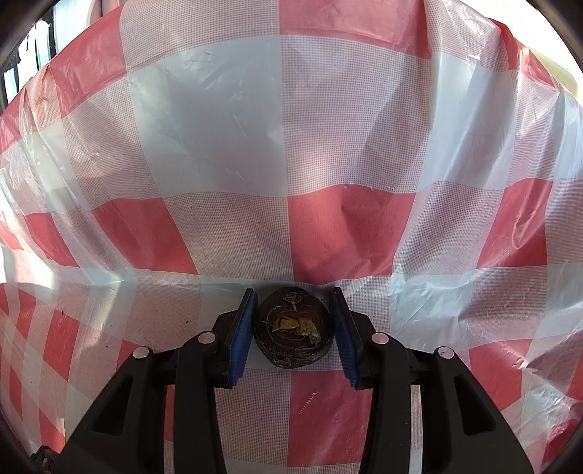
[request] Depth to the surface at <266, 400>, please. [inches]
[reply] 3.4 in
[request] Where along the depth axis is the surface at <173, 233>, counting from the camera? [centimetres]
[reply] 11.5 cm
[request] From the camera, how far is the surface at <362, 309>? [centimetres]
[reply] 12.2 cm
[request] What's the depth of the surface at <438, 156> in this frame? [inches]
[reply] 3.1 in
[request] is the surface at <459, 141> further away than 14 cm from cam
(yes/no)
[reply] No
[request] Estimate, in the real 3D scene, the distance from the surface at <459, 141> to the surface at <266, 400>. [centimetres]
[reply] 14.7 cm
